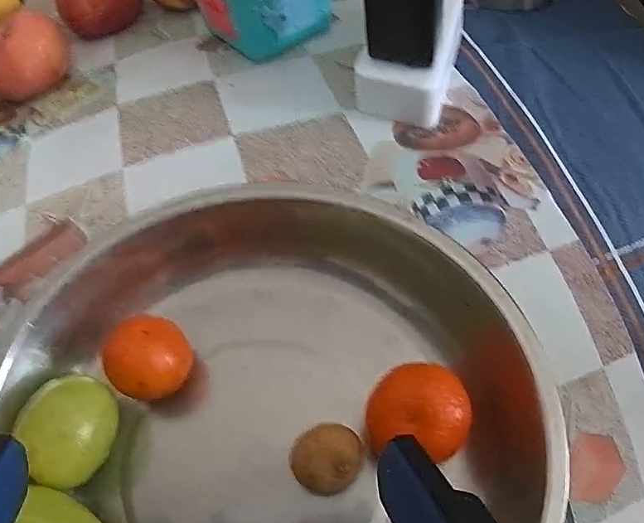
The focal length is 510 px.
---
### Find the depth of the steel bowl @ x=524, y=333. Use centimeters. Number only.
18.0

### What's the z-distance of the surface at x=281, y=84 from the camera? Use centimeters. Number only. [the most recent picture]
30.7

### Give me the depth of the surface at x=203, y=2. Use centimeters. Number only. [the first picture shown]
30.7

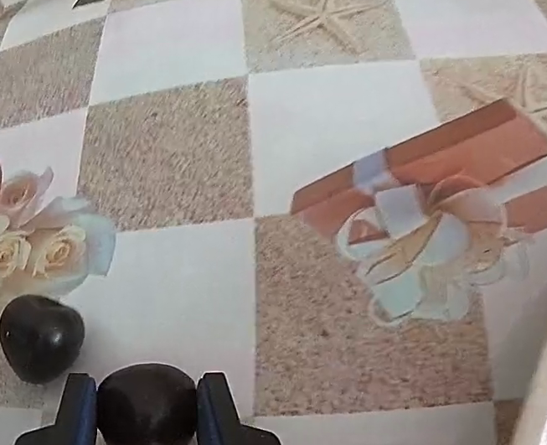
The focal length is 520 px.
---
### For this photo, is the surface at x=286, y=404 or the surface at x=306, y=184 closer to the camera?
surface at x=286, y=404

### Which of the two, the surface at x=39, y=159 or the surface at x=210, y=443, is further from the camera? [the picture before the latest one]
surface at x=39, y=159

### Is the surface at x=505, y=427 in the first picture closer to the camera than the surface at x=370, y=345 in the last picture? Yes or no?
no

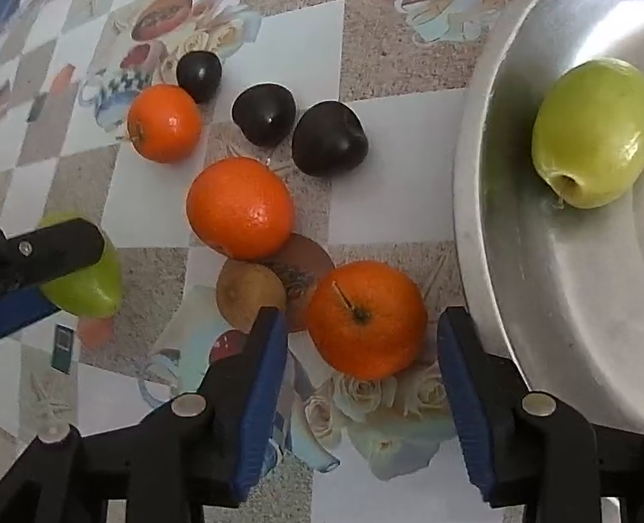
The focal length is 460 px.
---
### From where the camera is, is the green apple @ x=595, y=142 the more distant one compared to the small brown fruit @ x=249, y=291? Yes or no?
no

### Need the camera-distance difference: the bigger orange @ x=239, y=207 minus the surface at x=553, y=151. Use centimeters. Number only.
3.4

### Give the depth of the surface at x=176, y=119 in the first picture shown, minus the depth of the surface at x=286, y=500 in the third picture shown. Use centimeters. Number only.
14.0

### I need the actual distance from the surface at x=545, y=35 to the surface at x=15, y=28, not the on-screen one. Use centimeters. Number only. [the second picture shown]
26.7

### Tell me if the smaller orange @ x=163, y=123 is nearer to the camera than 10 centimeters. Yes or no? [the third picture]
no

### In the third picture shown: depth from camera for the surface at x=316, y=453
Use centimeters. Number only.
15.6

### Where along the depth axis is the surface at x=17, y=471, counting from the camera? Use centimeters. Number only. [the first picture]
8.9

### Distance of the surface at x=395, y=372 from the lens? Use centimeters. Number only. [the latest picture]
13.7

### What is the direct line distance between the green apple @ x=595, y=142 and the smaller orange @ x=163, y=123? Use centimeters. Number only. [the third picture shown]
16.8

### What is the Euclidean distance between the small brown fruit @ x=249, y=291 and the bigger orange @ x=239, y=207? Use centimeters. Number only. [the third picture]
2.9

